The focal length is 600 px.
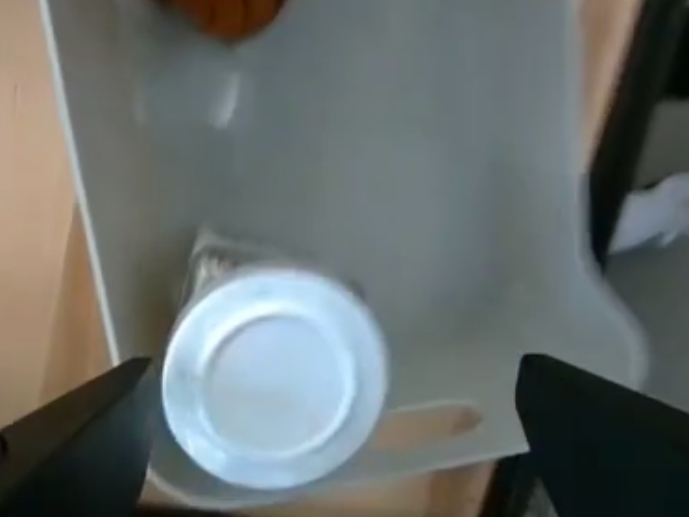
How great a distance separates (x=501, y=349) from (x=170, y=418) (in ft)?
0.43

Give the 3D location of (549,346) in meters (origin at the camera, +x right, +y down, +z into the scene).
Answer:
(0.063, 0.027, 0.191)

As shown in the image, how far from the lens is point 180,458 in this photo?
0.15m

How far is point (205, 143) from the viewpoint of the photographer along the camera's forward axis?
20.8cm

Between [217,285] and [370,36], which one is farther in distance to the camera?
[370,36]

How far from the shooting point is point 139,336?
14.9cm

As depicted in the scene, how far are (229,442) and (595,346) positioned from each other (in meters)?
0.12

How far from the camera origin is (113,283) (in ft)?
0.46

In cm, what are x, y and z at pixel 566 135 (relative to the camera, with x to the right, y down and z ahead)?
(6.4, -3.6, 18.1)

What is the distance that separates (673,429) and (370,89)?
165mm

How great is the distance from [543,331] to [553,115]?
6.6 centimetres

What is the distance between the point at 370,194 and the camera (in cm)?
22.4

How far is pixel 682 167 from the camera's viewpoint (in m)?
1.18

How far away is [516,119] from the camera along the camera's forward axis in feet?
0.67

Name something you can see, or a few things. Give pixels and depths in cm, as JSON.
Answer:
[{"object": "white-lidded jar", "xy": [274, 377], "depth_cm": 10.2}]

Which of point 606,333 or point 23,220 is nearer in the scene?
point 606,333

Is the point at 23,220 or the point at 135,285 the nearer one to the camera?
the point at 135,285

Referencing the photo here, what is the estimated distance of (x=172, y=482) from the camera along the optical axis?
0.471 ft
